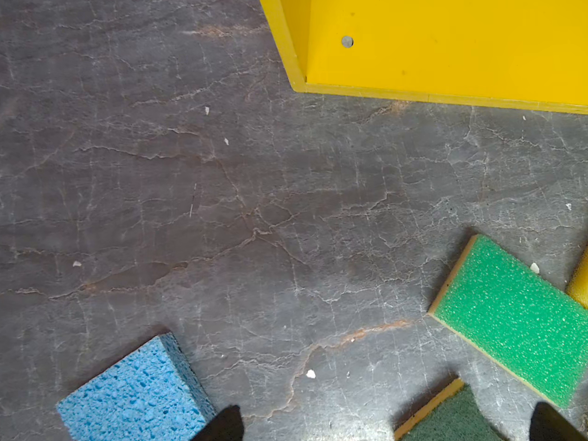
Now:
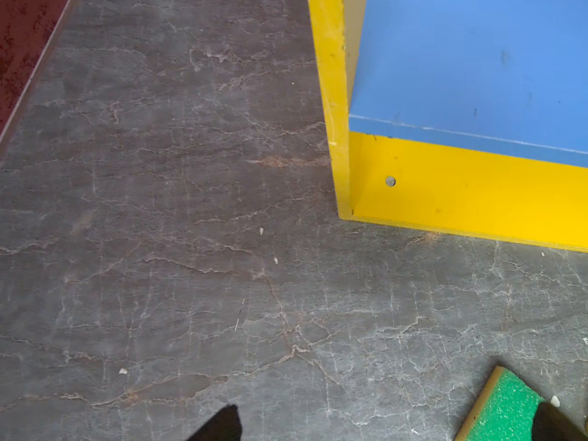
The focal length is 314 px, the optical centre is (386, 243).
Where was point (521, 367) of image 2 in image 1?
[498, 237]
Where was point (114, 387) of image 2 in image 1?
[70, 279]
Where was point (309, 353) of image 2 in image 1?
[272, 235]
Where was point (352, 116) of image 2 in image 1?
out of view
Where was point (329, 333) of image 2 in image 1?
[291, 213]
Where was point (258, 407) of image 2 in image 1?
[222, 290]
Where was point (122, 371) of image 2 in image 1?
[76, 264]
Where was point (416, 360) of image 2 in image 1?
[386, 236]
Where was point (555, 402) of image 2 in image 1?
[535, 268]
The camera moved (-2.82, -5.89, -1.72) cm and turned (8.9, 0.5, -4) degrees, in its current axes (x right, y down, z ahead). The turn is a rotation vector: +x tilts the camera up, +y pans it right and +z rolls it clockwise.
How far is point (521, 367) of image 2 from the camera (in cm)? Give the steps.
In image 1: (498, 237)
Lens distortion: small, but non-square pixels can throw off triangulation
Depth ≈ 27.0 cm
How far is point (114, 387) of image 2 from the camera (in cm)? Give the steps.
In image 1: (70, 279)
Lens distortion: small, but non-square pixels can throw off triangulation
Depth ≈ 24.0 cm
